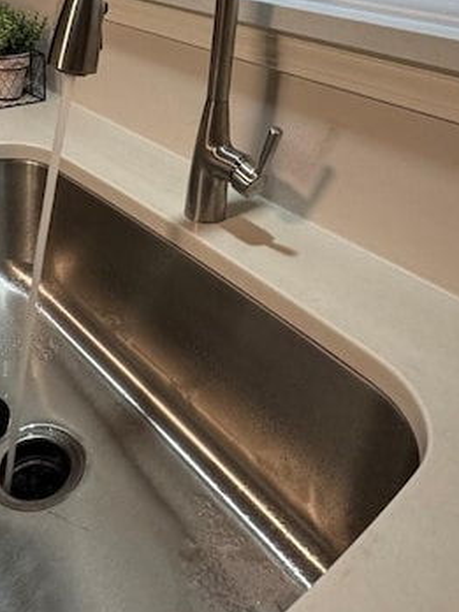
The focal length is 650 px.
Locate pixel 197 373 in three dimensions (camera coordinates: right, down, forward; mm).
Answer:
(-41, 71, 807)

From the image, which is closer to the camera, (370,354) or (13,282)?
(370,354)

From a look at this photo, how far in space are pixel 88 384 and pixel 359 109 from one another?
47 centimetres

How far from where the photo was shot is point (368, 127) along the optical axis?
697 mm

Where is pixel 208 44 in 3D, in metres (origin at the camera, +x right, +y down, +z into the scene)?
(-0.02, -0.33, 0.79)

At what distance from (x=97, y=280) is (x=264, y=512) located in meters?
0.35

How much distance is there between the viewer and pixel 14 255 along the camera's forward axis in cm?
98

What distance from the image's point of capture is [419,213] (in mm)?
699

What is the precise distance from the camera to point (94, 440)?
0.80 meters

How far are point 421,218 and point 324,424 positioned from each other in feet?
0.74

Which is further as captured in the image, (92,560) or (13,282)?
(13,282)

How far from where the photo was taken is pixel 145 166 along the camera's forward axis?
886mm

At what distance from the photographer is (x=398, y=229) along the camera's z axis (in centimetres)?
72

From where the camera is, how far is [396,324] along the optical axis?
0.66 m

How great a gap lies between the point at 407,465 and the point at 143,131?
1.92 ft

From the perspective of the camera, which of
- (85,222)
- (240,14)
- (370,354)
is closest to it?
(370,354)

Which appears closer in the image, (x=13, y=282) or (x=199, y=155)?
(x=199, y=155)

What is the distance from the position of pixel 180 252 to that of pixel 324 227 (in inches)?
6.8

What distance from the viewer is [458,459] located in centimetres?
54

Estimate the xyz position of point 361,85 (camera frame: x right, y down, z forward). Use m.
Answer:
(0.14, -0.23, 0.67)

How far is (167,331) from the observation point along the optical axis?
83 cm

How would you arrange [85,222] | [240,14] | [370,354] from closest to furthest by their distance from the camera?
[370,354] → [240,14] → [85,222]

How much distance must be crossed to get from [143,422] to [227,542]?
169mm
